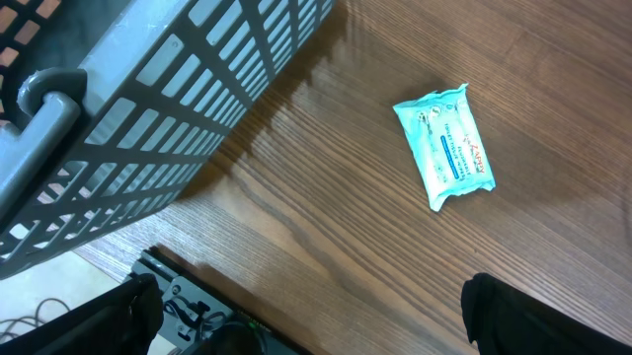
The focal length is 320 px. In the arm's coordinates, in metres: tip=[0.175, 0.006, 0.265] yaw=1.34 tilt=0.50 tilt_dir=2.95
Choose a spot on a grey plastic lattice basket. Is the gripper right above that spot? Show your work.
Grey plastic lattice basket: pixel (181, 59)
Where the gripper would land: (320, 216)
Gap right in the image ≈ -0.068 m
Gap up in the image ≈ 0.094 m
Image right, in the arm's axes = (cos(yaw), sin(yaw)) = (cos(1.34), sin(1.34)) = (0.229, 0.973)
Image up, in the arm's axes = (-sin(yaw), cos(yaw)) = (-0.973, 0.229)
Move = gap right × image right + gap up × image up = -0.068 × (0.229, 0.973) + 0.094 × (-0.973, 0.229) = (-0.107, -0.045) m
New position = tip + move = (0.175, 0.006) + (-0.107, -0.045) = (0.068, -0.039) m
Length of the move = √((-0.107)² + (-0.045)²) = 0.116 m
Lined up (within 0.02 m)? 0.116 ≥ 0.02, so no
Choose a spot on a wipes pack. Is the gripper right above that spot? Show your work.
Wipes pack: pixel (435, 116)
Where the gripper would land: (320, 216)
Gap right in the image ≈ 0.124 m
Gap up in the image ≈ 0.112 m
Image right, in the arm's axes = (cos(yaw), sin(yaw)) = (cos(1.34), sin(1.34)) = (0.229, 0.973)
Image up, in the arm's axes = (-sin(yaw), cos(yaw)) = (-0.973, 0.229)
Move = gap right × image right + gap up × image up = 0.124 × (0.229, 0.973) + 0.112 × (-0.973, 0.229) = (-0.081, 0.146) m
New position = tip + move = (0.175, 0.006) + (-0.081, 0.146) = (0.094, 0.152) m
Length of the move = √((-0.081)² + 0.146²) = 0.167 m
Lined up (within 0.02 m)? 0.167 ≥ 0.02, so no
